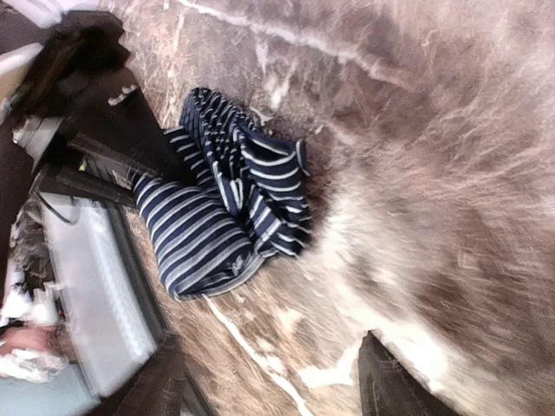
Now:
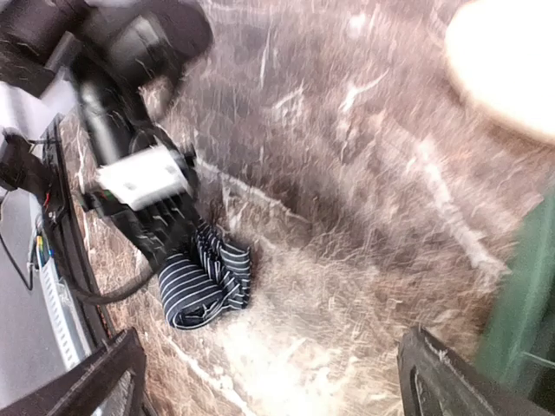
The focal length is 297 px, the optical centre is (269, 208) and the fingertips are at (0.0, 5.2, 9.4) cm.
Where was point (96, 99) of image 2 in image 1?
out of view
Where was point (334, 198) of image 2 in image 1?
[467, 38]
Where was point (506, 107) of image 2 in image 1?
out of view
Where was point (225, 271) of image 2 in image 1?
[254, 197]
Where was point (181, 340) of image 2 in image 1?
[216, 295]
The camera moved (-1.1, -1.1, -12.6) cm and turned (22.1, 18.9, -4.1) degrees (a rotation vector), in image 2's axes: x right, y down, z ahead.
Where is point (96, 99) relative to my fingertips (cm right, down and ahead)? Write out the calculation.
In image 1: out of view, so can't triangulate
Depth ≈ 18.2 cm
Right of the camera ≈ -12.6 cm
Down from the camera ≈ -7.9 cm
From the fingertips = (right, down, depth) - fingertips = (-12.6, -7.9, 18.2) - (0.0, 5.2, 9.4) = (-12.6, -13.1, 8.8) cm
Would closing now pinch that exact spot? no
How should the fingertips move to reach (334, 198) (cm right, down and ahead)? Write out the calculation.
In image 1: (467, 38)
Lens distortion: too large to triangulate
Depth ≈ 24.9 cm
Right of the camera = (x - centre x) × depth / focal length = (334 - 269) × 24.9 / 297 = 5.4 cm
Down from the camera = (y - centre y) × depth / focal length = (198 - 208) × 24.9 / 297 = -0.8 cm
From the fingertips = (right, down, depth) - fingertips = (5.4, -0.8, 24.9) - (0.0, 5.2, 9.4) = (5.4, -6.0, 15.5) cm
Would closing now pinch that exact spot? no
